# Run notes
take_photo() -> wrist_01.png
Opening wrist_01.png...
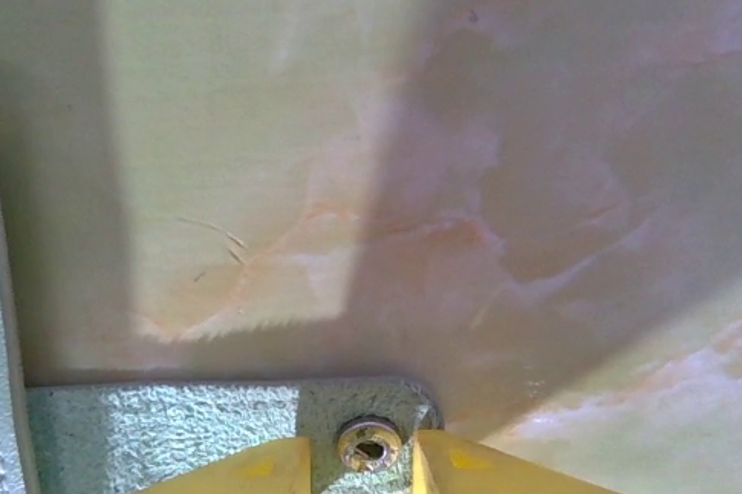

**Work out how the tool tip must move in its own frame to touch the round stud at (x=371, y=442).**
It's 0.1 cm right, 0.3 cm up and 0.1 cm forward.

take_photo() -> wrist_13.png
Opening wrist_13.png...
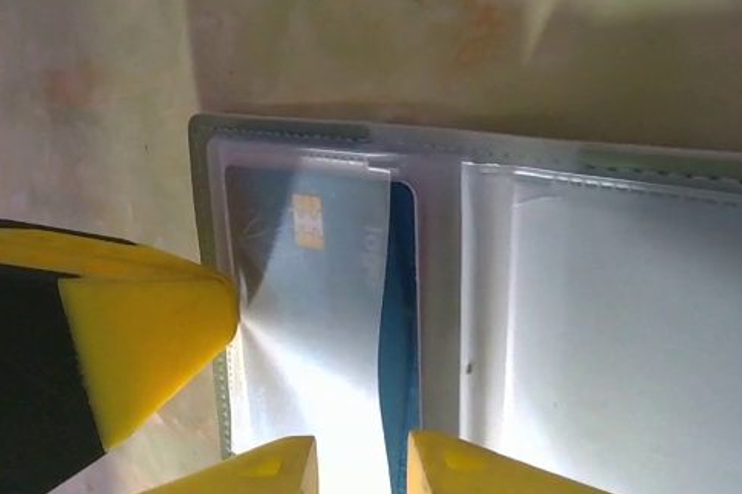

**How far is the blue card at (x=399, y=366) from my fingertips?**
Something like 2.4 cm.

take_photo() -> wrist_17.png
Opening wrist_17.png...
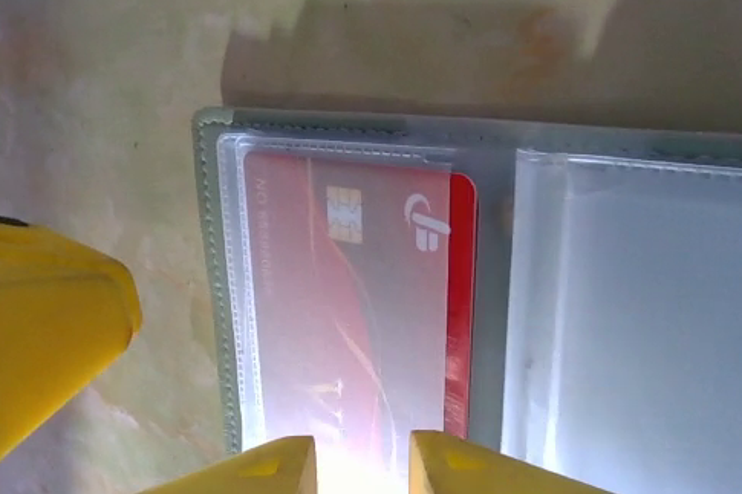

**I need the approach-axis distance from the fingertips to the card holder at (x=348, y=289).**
3.7 cm.

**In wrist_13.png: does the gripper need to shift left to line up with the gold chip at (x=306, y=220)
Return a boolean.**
true

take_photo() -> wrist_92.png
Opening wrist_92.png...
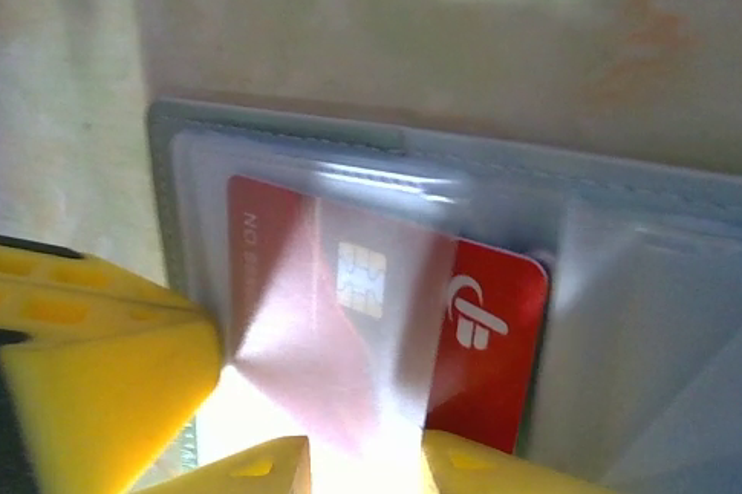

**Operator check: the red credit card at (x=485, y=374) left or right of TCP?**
I'm going with right.

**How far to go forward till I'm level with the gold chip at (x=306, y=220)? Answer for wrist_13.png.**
4.3 cm along the approach axis.

